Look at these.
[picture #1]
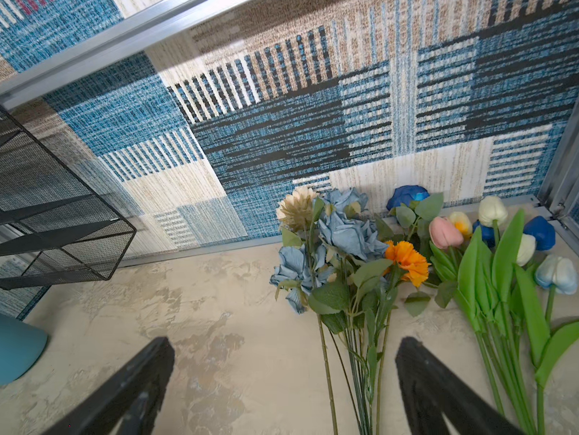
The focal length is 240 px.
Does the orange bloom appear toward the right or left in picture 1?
right
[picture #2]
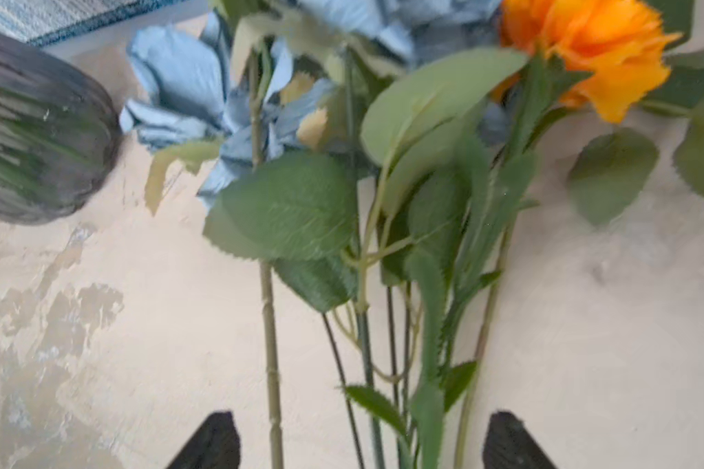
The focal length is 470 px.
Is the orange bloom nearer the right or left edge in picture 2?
right
